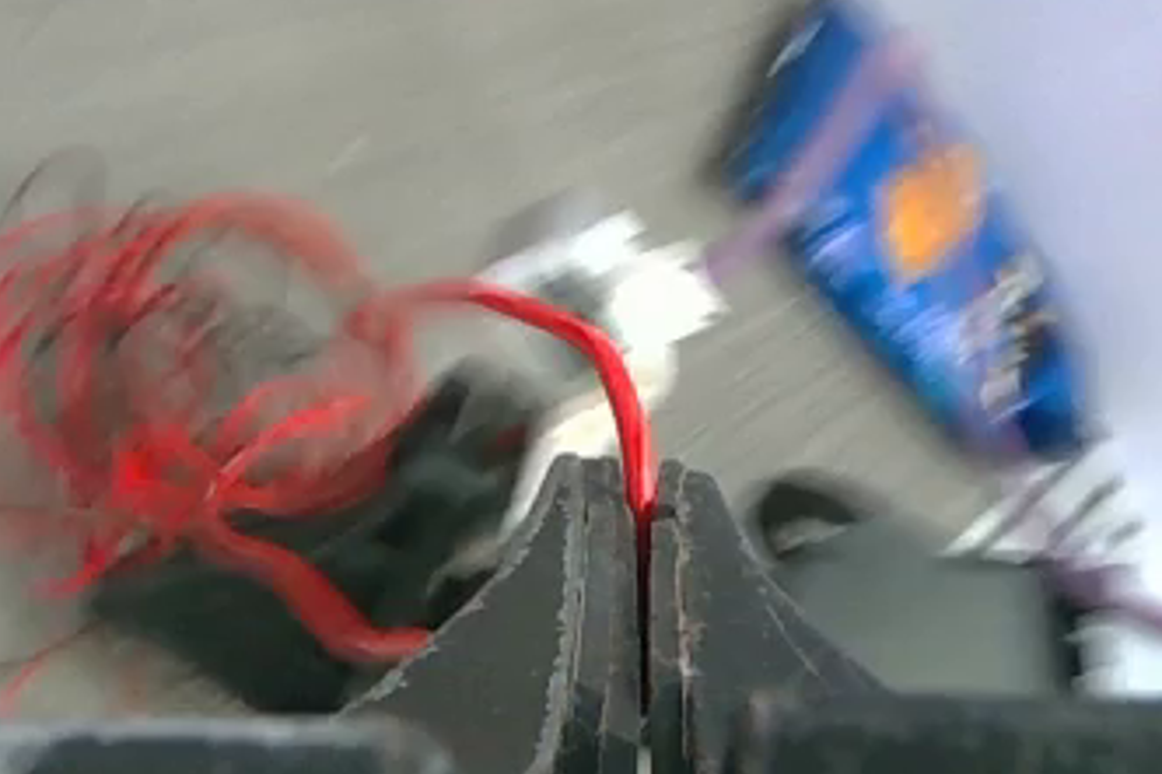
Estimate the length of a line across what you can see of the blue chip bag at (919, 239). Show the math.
Real size ≈ 26.6 cm
Edge pixels: (773, 67), (1081, 430)
Size in pixels = √((1081 - 773)² + (430 - 67)²) = 476 px
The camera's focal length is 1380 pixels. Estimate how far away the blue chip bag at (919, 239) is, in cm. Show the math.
Depth = focal length · real size / size in pixels = 1380 · 26.6 / 476 = 77.1 cm
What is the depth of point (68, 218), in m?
0.45
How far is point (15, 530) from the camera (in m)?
0.41
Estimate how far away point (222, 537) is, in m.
0.38
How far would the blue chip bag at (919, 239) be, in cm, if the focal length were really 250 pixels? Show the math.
Depth = focal length · real size / size in pixels = 250 · 26.6 / 476 = 14.0 cm
